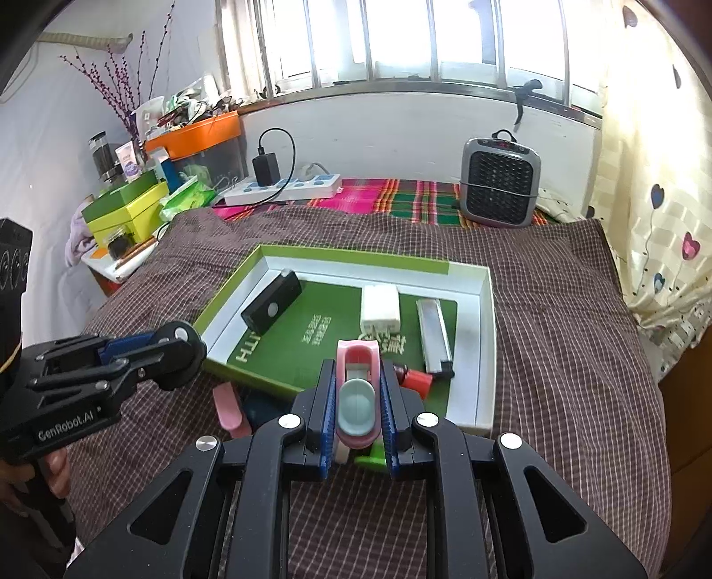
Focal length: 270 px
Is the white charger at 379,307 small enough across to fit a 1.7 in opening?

yes

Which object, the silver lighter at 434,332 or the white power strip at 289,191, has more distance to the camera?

white power strip

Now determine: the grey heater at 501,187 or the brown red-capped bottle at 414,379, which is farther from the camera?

grey heater

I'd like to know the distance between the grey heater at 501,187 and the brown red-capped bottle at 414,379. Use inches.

12.0

